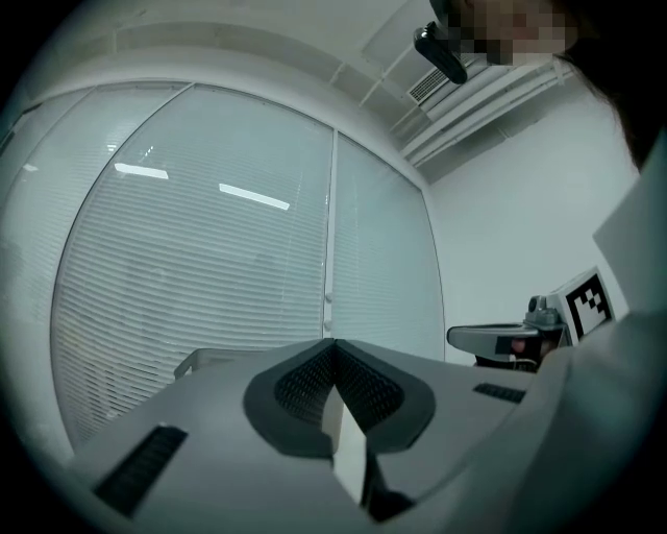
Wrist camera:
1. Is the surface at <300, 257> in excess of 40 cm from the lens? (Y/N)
Y
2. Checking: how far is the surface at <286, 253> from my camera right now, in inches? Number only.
22.7
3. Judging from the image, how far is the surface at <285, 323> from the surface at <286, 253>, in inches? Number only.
10.0
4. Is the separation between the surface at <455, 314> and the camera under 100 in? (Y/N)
Y
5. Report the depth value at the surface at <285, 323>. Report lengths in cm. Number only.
51.3
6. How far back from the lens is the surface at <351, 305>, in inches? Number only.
26.6
